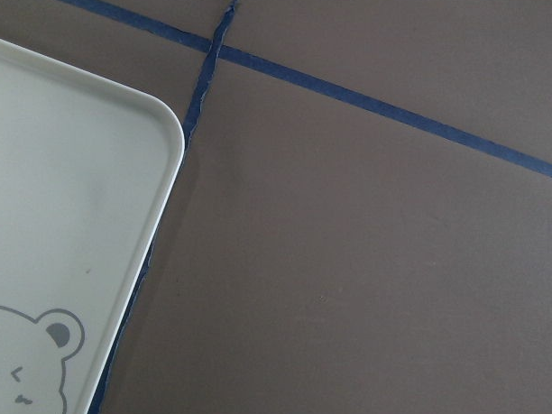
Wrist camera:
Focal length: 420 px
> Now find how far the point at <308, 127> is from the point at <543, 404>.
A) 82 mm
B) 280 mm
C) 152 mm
B
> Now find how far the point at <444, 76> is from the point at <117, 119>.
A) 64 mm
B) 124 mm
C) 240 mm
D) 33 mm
C
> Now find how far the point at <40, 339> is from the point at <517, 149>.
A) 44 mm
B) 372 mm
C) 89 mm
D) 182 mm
B
